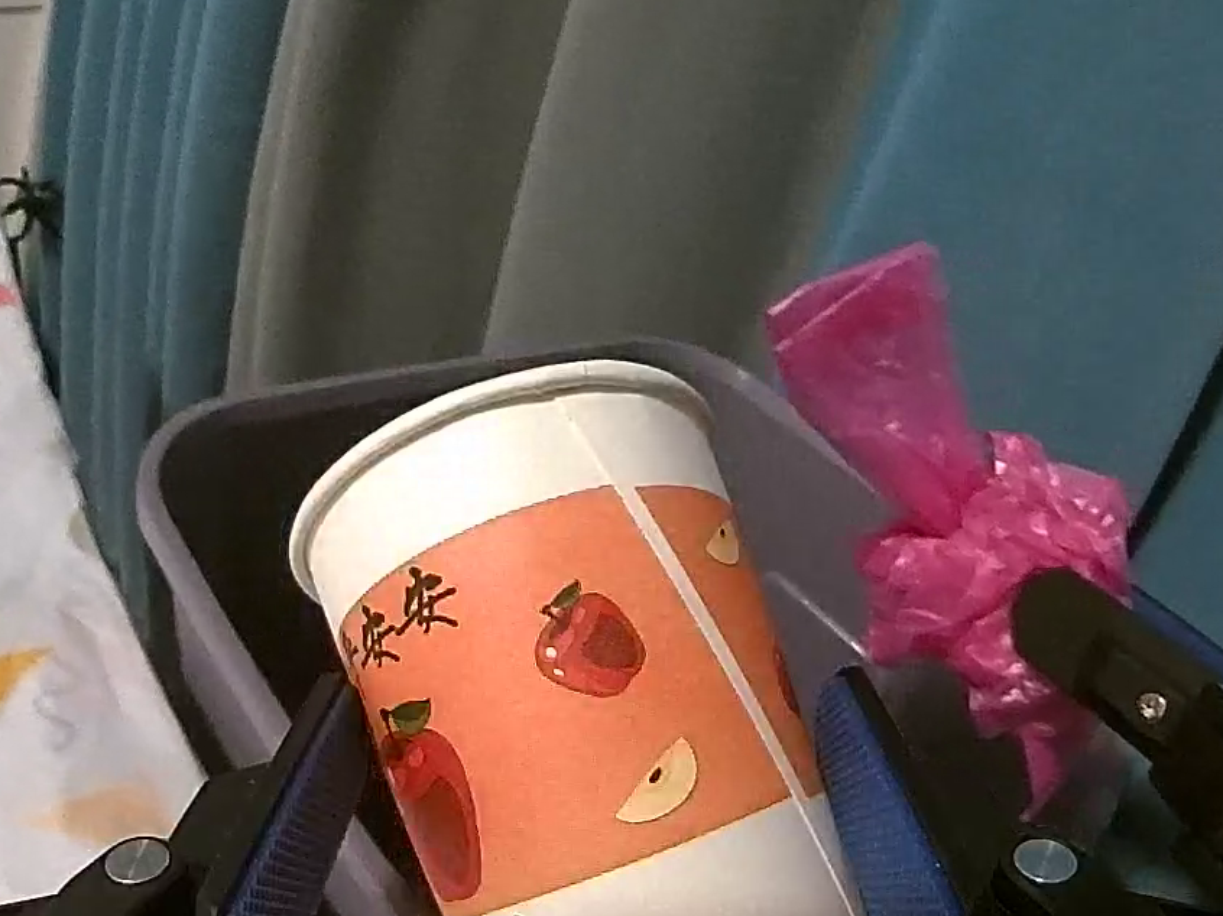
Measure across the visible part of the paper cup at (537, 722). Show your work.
Physical size ≈ 5.1 cm
Edge pixels: (386, 770), (776, 649)
Size in the image = √((776 − 386)² + (770 − 649)²) = 408 px
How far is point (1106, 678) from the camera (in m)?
0.124
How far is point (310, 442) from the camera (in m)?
0.240
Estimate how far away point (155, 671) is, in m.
0.197
